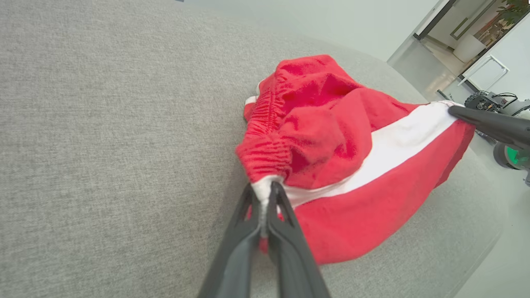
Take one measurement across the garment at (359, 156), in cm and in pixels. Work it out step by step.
True size ≈ 17.2 cm
Edge pixels: (274, 71), (414, 211)
Apparent size = √((414 - 274)² + (211 - 71)²) = 198 px
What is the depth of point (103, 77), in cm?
19.0
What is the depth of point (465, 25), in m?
3.39
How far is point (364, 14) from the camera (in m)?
0.85
